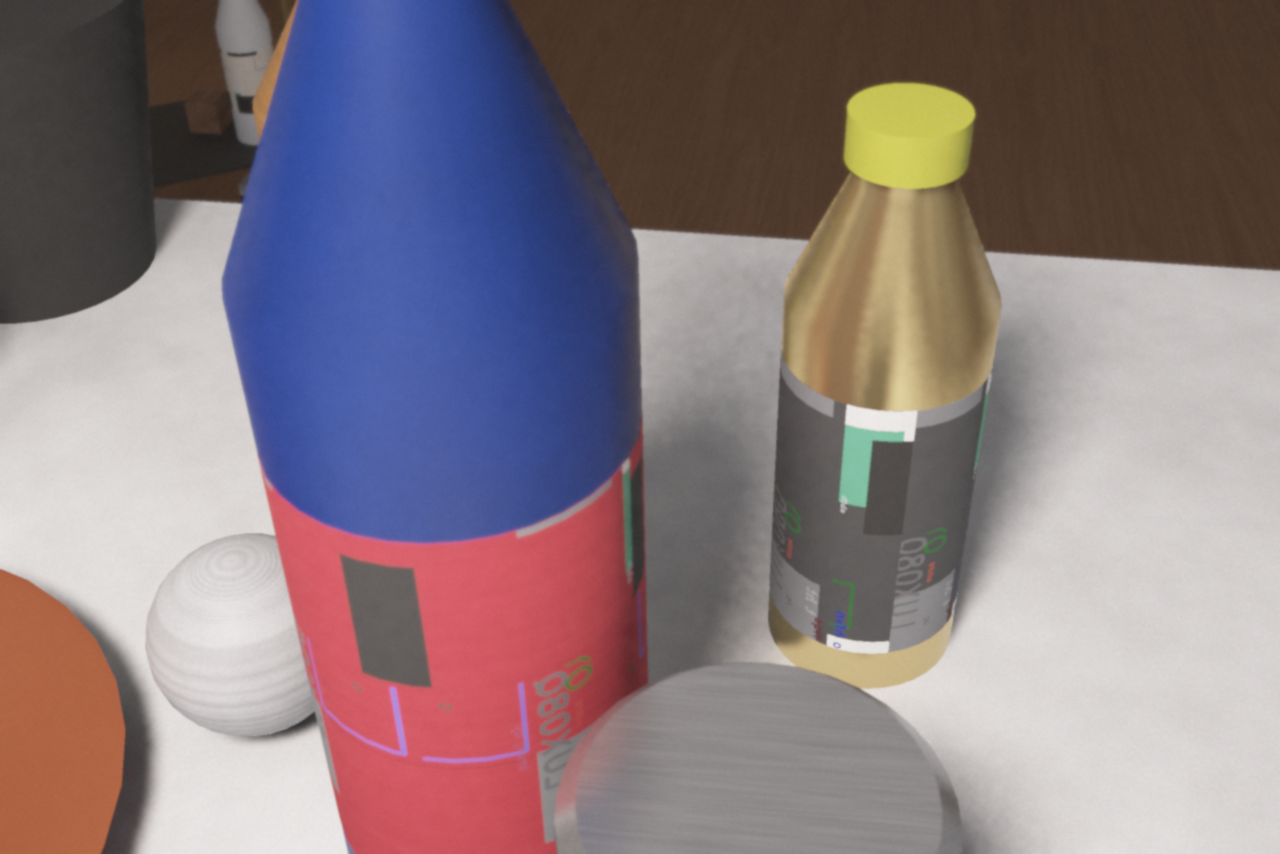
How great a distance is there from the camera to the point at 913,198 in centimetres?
34.9

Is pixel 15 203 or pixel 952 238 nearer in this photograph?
pixel 952 238

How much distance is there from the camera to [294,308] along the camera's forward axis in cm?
24.1

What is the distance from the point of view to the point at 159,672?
15.56 inches

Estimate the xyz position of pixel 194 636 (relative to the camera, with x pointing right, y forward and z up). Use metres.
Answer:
(-0.118, 0.387, -0.055)

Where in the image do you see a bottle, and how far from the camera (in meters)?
(882, 398), 0.367 meters

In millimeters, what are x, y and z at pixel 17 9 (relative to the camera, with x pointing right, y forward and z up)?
(-232, 544, 155)

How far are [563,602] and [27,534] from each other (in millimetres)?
286

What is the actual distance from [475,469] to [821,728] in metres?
0.08

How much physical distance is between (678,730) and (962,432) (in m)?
0.14

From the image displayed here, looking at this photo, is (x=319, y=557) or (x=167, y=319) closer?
(x=319, y=557)

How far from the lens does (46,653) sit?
425 mm

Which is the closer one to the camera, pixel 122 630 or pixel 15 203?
pixel 122 630

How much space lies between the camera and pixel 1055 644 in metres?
0.44

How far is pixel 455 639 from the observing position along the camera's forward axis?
275 mm

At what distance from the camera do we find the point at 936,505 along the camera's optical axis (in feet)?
1.28

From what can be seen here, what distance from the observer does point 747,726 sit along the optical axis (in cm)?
27.8

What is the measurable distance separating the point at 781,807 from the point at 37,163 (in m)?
0.42
